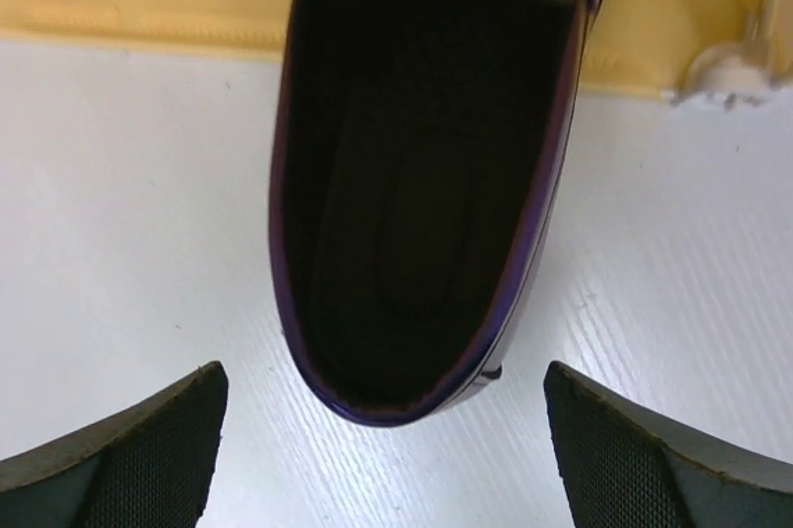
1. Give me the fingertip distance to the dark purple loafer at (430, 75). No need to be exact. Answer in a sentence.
The dark purple loafer at (430, 75) is 11 cm away.
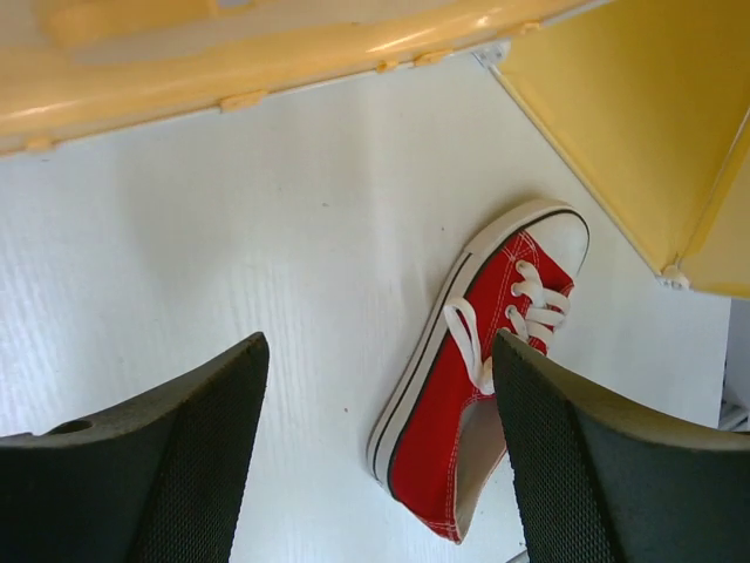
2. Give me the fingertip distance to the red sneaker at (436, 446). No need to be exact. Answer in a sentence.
The red sneaker at (436, 446) is 17 cm away.
